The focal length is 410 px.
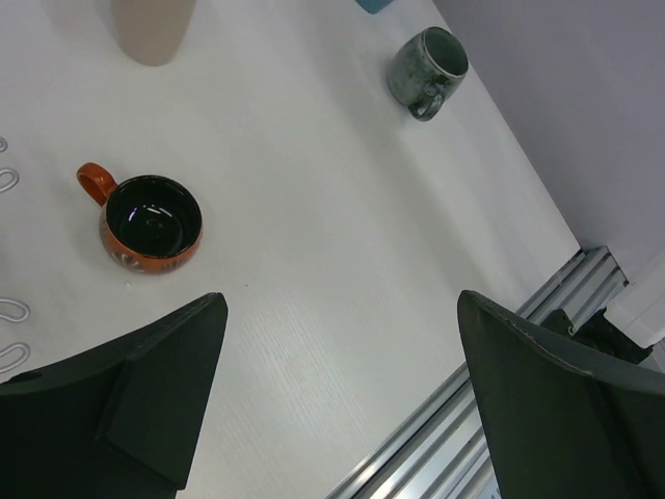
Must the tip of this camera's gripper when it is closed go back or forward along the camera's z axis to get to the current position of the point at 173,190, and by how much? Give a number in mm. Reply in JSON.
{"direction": "forward", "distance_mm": 200}

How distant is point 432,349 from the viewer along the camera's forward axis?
48.5 cm

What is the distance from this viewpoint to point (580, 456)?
0.240ft

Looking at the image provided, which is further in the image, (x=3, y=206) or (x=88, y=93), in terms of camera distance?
(x=88, y=93)

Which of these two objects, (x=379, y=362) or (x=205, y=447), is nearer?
(x=205, y=447)

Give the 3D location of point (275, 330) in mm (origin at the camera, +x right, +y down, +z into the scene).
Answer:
(-62, 80, 405)

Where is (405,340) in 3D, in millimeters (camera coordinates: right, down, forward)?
(79, 105, 471)

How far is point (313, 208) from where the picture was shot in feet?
1.532

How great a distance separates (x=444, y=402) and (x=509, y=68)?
583mm

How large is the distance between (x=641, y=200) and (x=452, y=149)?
0.331 m

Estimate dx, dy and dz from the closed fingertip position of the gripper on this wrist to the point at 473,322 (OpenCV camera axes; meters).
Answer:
(0.043, 0.005, -0.017)

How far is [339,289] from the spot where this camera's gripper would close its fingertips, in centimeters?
30.3

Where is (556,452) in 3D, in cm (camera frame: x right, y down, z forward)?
(4.4, 4.1, 8.1)

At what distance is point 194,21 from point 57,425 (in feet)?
1.698

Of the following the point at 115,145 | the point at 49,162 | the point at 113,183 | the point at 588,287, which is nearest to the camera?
the point at 113,183

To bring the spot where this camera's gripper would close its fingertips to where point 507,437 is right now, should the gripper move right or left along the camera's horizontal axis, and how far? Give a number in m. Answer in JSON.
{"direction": "right", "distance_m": 0.044}

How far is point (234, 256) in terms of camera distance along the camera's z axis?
40.8 cm

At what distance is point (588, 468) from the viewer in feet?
0.234

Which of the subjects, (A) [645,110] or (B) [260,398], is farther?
(A) [645,110]

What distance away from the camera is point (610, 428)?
0.065 m

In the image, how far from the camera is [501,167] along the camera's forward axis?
0.656 meters

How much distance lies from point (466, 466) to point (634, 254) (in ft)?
1.645

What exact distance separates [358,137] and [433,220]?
0.149 metres

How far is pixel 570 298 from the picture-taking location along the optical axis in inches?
24.96

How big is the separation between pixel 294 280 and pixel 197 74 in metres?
0.255

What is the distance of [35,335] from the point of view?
1.032ft

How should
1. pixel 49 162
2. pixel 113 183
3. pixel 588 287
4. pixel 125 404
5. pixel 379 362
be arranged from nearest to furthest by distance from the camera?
1. pixel 125 404
2. pixel 113 183
3. pixel 49 162
4. pixel 379 362
5. pixel 588 287
